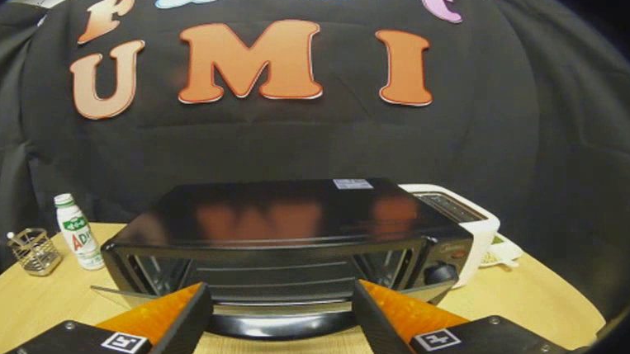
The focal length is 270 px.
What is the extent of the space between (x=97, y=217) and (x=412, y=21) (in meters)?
1.31

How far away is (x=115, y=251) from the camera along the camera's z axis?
18.6cm

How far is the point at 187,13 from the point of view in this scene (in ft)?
1.90

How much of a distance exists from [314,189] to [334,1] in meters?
0.64

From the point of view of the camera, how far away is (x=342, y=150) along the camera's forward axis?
0.74m

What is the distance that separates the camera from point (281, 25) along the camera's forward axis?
2.043 ft

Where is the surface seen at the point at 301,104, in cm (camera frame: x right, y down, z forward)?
(-3.1, -22.3, 69.6)

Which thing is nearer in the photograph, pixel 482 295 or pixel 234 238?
pixel 234 238

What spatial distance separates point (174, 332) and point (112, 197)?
2.985ft

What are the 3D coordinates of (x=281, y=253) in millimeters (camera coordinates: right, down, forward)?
(-26, 70, 205)

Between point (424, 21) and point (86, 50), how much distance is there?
3.588 feet

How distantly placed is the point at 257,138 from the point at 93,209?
0.70m

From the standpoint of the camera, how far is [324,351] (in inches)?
10.41

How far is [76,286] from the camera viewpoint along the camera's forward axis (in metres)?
0.32

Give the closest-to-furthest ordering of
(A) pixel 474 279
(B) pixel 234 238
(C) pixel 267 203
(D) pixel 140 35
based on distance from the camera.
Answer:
(B) pixel 234 238, (C) pixel 267 203, (A) pixel 474 279, (D) pixel 140 35

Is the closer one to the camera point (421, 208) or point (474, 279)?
point (421, 208)

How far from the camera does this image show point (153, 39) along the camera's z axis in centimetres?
58.9

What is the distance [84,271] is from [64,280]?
0.06 m

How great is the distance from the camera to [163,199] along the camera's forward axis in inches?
13.38

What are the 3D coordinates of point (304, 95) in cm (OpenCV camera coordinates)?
(-2.4, -25.0, 68.9)

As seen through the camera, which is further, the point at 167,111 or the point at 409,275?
the point at 167,111

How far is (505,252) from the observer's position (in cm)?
45.3

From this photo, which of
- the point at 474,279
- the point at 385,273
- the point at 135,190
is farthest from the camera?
the point at 135,190
